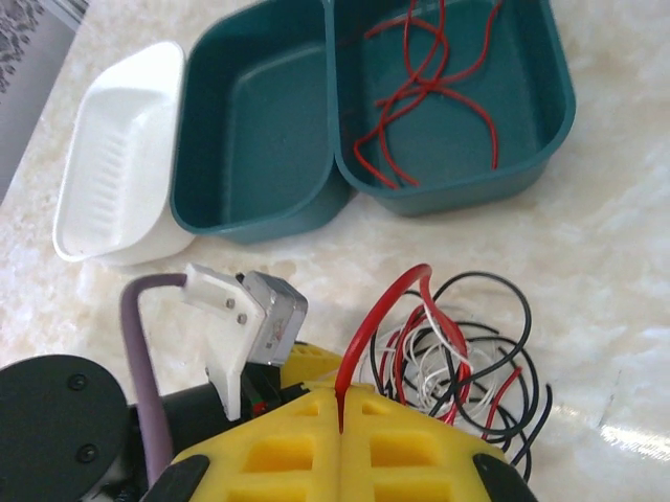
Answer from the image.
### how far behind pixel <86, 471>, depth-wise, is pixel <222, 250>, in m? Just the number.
0.277

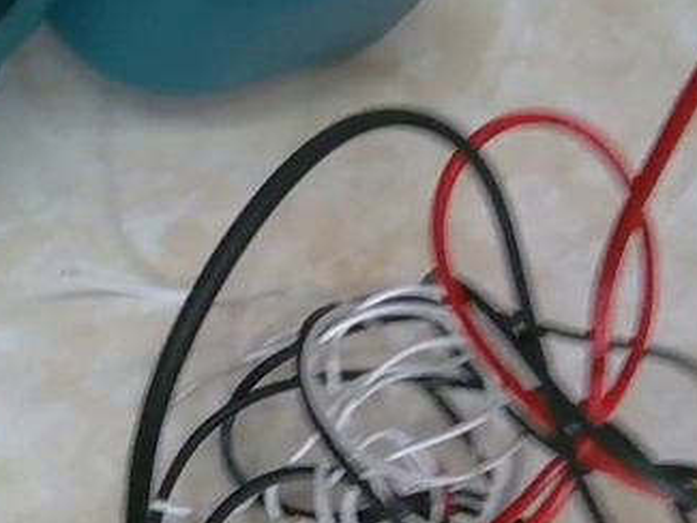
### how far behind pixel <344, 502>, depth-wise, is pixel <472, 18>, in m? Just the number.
0.135

